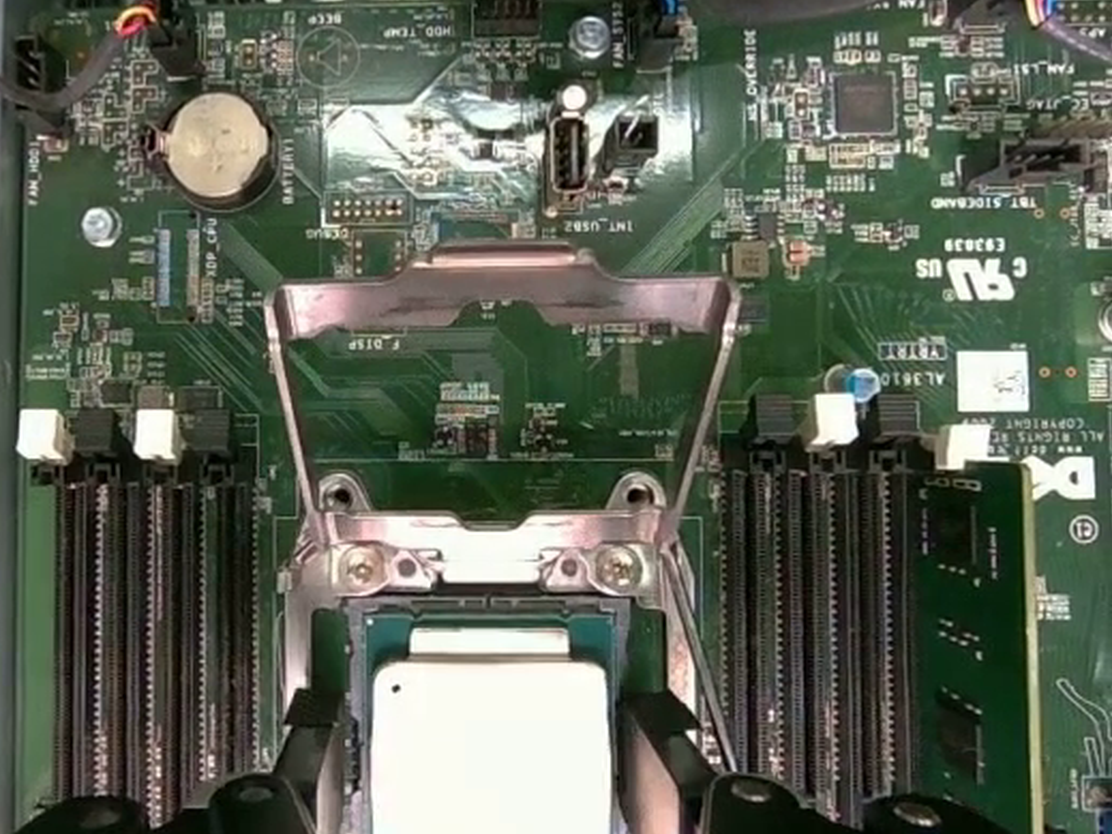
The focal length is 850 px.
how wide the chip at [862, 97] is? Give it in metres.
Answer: 0.011 m
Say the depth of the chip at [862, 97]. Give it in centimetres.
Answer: 16.0 cm
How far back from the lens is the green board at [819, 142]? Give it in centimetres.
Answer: 16.0 cm
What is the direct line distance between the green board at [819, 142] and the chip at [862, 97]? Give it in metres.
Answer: 0.012 m
